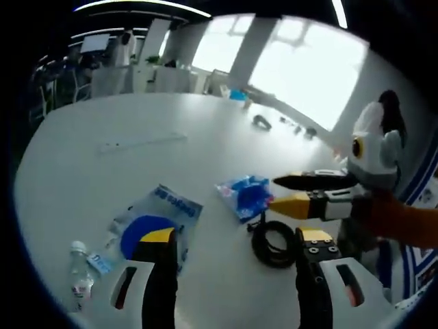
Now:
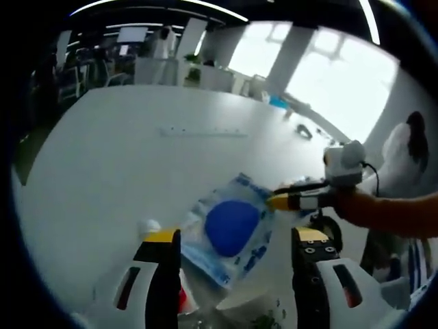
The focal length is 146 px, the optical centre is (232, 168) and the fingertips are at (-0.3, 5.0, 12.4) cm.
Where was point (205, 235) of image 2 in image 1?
[121, 252]
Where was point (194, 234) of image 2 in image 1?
[111, 252]
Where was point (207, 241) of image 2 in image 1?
[122, 258]
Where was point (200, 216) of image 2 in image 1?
[117, 235]
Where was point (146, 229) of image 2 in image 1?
[73, 249]
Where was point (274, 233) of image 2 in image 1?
[192, 249]
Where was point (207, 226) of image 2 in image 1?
[122, 244]
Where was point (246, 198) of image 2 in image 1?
[162, 212]
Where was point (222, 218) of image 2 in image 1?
[138, 234]
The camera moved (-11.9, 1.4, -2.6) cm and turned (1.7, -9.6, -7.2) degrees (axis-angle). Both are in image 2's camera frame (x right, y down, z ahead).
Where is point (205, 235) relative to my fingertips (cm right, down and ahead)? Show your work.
Match in image 1: (121, 252)
Lens distortion: too large to triangulate
Depth by eye ≈ 19.2 cm
Right of the camera ≈ -3.8 cm
Down from the camera ≈ 9.6 cm
From the fingertips = (right, down, depth) - fingertips = (-3.8, 9.6, 19.2) - (-0.3, 5.0, 12.4) = (-3.5, 4.6, 6.8) cm
Between the fingers? no
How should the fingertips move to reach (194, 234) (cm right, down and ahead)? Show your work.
Match in image 1: (111, 252)
Lens distortion: too large to triangulate
Depth by eye ≈ 18.7 cm
Right of the camera ≈ -5.5 cm
Down from the camera ≈ 9.4 cm
From the fingertips = (right, down, depth) - fingertips = (-5.5, 9.4, 18.7) - (-0.3, 5.0, 12.4) = (-5.2, 4.4, 6.3) cm
Between the fingers? no
